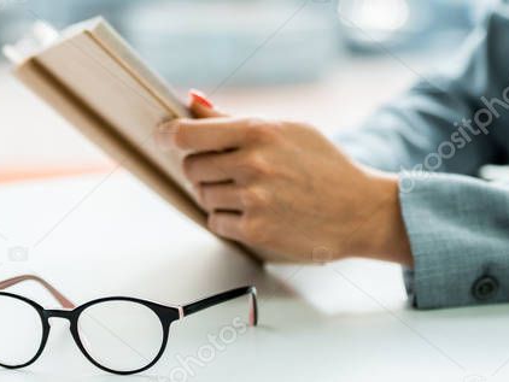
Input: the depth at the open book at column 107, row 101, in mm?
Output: It's roughly 881 mm from the lens.
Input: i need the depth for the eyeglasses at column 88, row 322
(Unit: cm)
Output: It's roughly 87.2 cm from the lens.
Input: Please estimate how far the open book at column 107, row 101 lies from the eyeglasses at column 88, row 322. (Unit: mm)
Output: About 135 mm.
